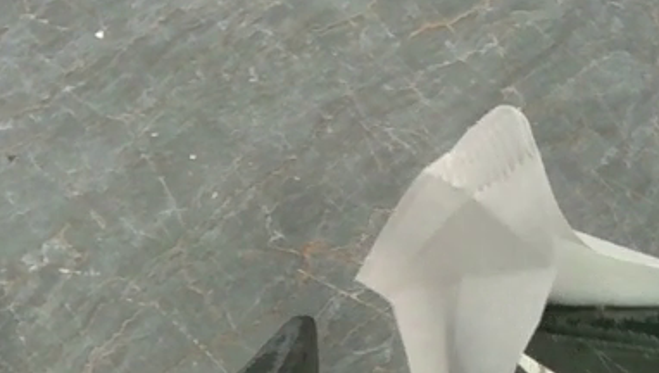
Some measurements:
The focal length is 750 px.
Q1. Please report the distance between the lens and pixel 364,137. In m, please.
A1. 0.479 meters

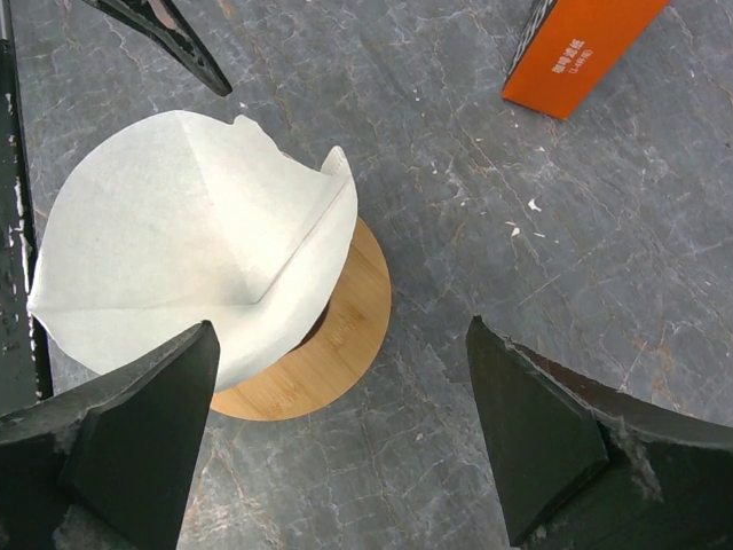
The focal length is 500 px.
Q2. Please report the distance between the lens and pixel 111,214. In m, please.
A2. 0.174 meters

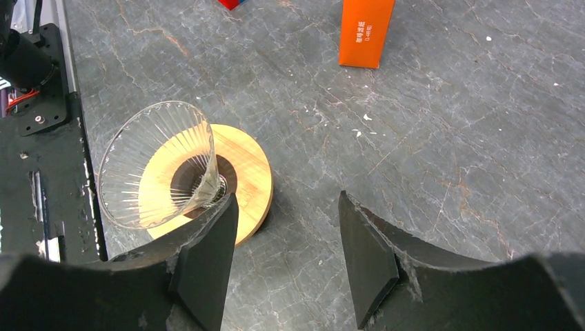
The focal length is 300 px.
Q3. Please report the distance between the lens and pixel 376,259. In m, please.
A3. 0.086 meters

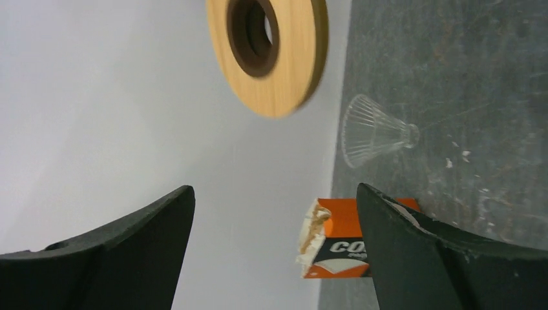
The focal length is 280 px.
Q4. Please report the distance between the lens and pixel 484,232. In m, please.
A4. 0.260 meters

